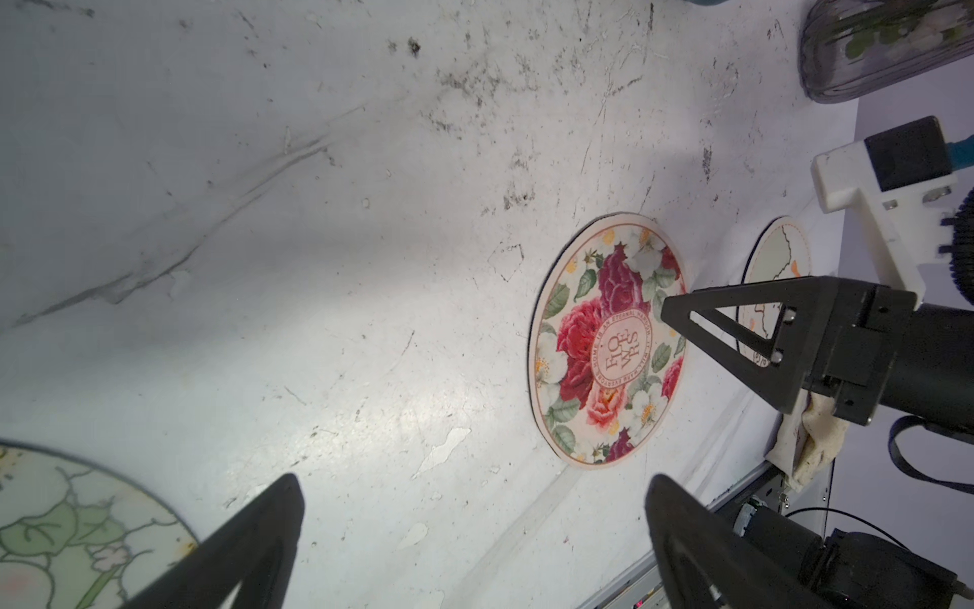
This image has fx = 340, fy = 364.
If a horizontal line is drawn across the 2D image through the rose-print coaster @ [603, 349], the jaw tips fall below it.
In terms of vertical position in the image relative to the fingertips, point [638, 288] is further up.
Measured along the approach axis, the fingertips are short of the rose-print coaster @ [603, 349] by 14.5 cm.
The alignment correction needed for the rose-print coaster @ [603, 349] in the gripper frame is 8.9 cm right and 5.5 cm down.
